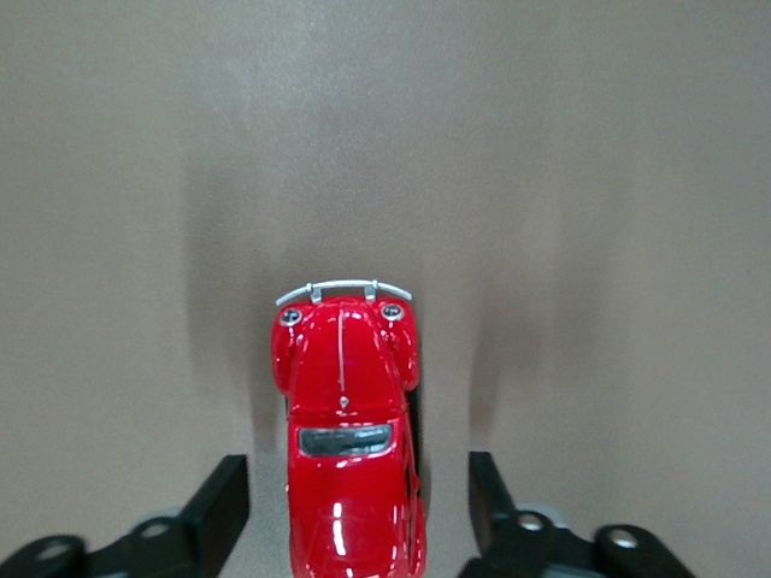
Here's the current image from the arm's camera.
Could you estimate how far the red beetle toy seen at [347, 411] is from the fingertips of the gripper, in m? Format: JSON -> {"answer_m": 0.042}
